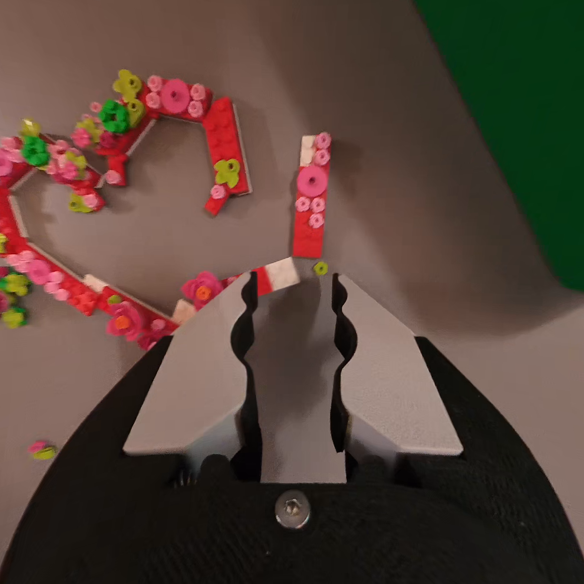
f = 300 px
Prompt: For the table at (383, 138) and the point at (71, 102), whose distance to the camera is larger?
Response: The point at (71, 102), by depth.

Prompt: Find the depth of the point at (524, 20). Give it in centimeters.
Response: It's roughly 9 cm from the lens.

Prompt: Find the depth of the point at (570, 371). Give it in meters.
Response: 0.16 m, roughly.

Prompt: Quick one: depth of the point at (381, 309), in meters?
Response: It's roughly 0.11 m from the lens.

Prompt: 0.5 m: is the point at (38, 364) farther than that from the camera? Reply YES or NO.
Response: NO.

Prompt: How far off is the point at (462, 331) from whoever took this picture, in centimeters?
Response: It's about 17 cm away.

